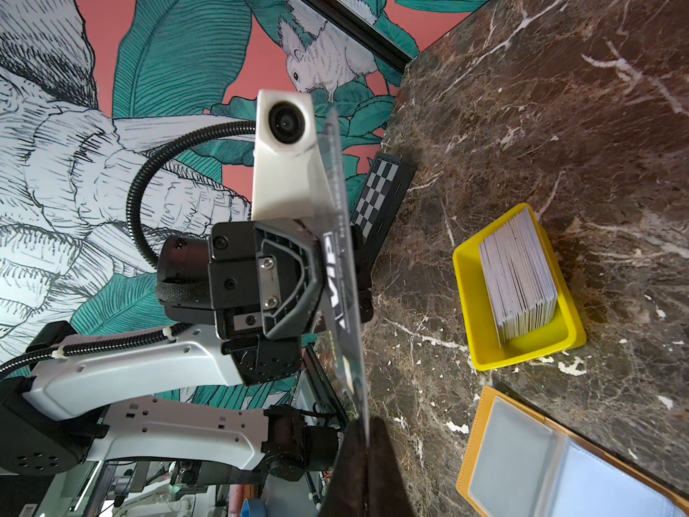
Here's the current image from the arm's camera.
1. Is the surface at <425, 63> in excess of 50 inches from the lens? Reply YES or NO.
NO
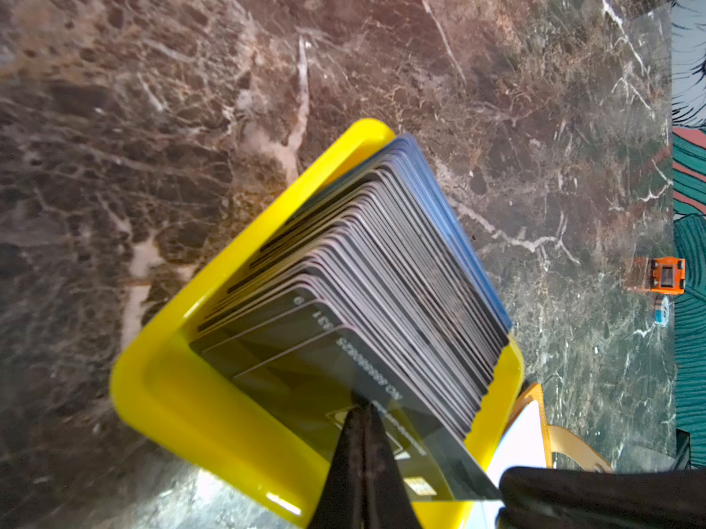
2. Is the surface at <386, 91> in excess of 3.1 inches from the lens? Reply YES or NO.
YES
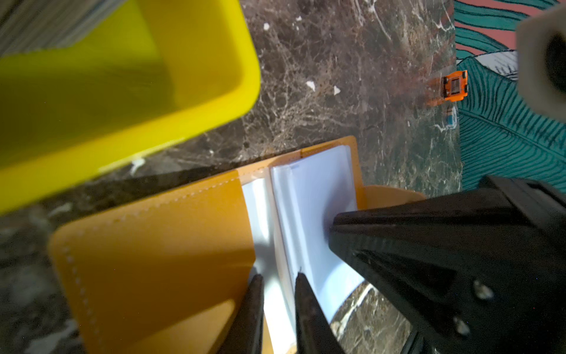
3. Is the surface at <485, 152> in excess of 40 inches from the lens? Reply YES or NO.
NO
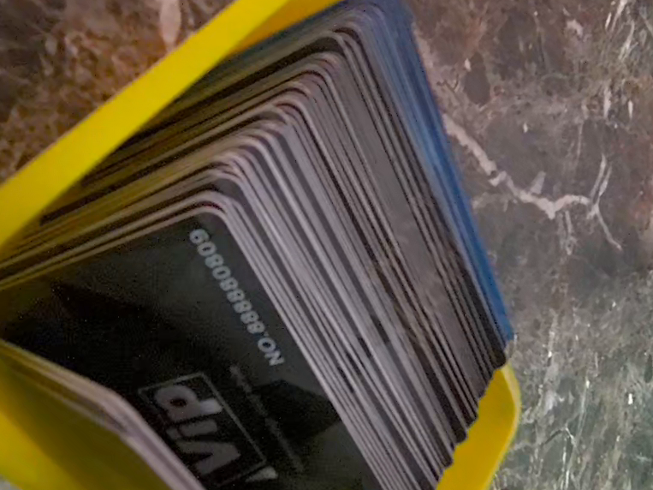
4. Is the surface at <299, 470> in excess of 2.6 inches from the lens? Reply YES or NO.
YES
